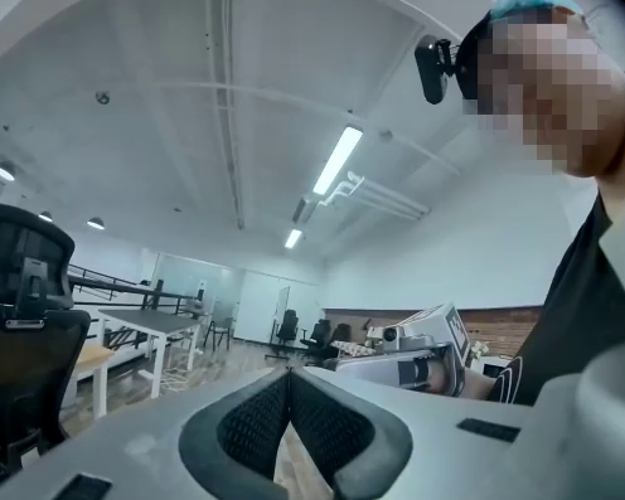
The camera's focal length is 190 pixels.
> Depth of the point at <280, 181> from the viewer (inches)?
~134.9 inches.
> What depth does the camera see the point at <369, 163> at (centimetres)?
~250.7 centimetres.
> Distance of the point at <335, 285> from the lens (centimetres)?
~501.5 centimetres.
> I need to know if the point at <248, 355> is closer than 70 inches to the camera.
Nope.
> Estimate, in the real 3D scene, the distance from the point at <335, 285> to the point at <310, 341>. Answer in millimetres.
~1621 millimetres.
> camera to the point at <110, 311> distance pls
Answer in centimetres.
~122.2 centimetres.
